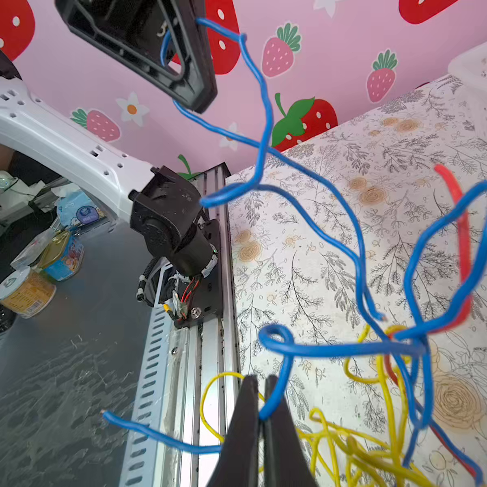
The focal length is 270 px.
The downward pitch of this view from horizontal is 39°.
